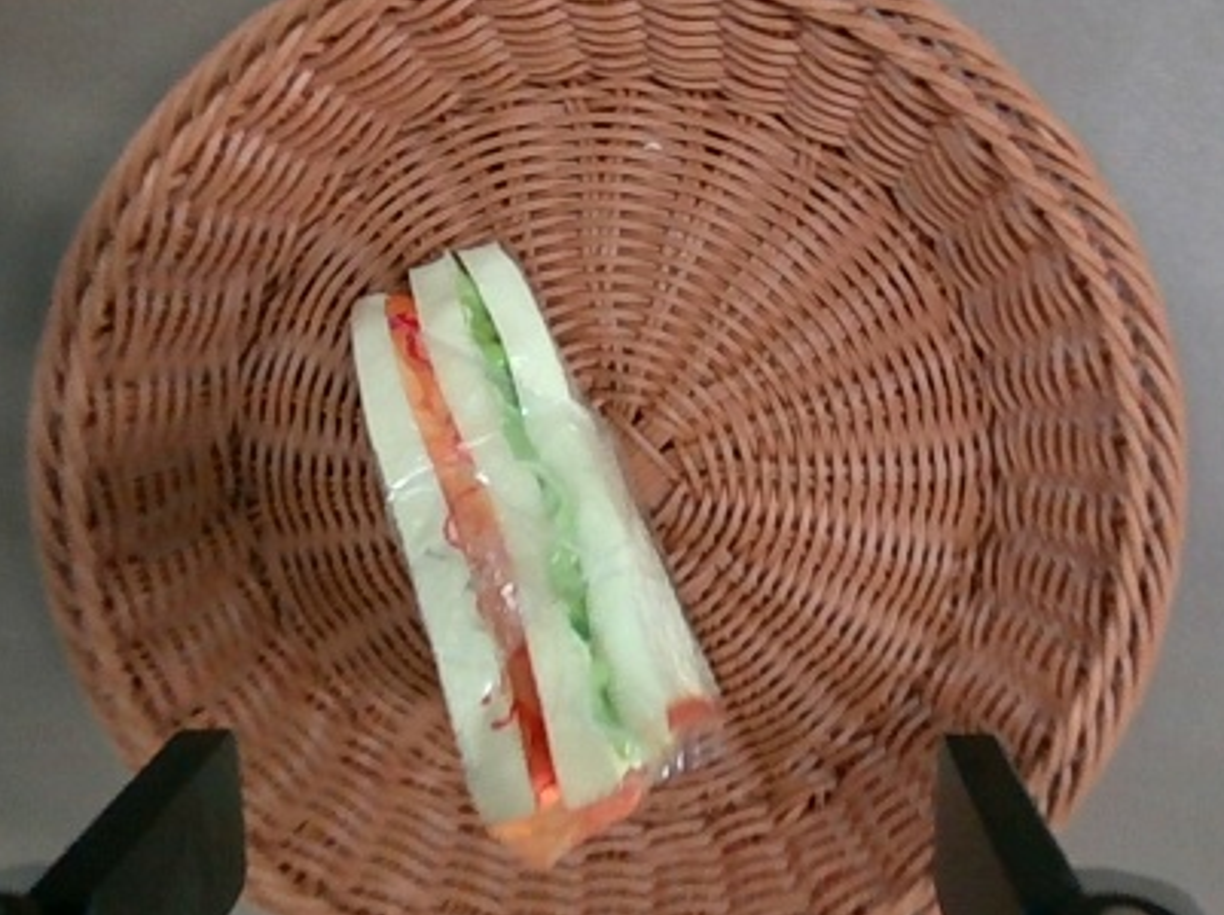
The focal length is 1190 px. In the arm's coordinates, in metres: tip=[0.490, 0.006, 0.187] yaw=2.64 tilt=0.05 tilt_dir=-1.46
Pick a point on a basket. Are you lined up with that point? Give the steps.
Basket: at (987, 233)
Where the gripper would land: (642, 549)
Gap right in the image ~ 0.086 m
Gap up in the image ~ 0.069 m
Image right, in the arm's axes = (cos(yaw), sin(yaw)) = (cos(2.64), sin(2.64)) = (-0.877, 0.481)
Image up, in the arm's axes = (-sin(yaw), cos(yaw)) = (-0.481, -0.877)
Move = gap right * image right + gap up * image up = 0.086 * (-0.877, 0.481) + 0.069 * (-0.481, -0.877) = (-0.109, -0.019) m
Goal = tip + move = (0.490, 0.006) + (-0.109, -0.019) = (0.381, -0.013) m
Length of the move = sqrt((-0.109)**2 + (-0.019)**2) = 0.111 m
Lined up (within 0.02 m)? 0.111 >= 0.02, so no
